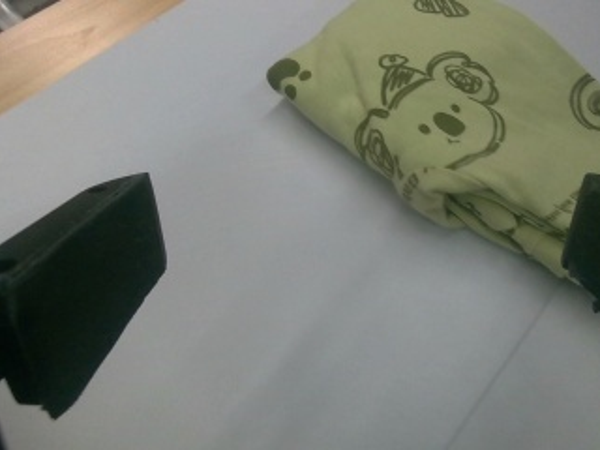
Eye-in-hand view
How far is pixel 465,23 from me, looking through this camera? That's 221 millimetres.
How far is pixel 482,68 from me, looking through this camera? That's 206 millimetres.
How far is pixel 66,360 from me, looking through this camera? That's 66 millimetres.
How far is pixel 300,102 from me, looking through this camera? That's 218 millimetres.
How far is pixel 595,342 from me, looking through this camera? That's 175 millimetres.
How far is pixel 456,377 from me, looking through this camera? That's 174 millimetres.
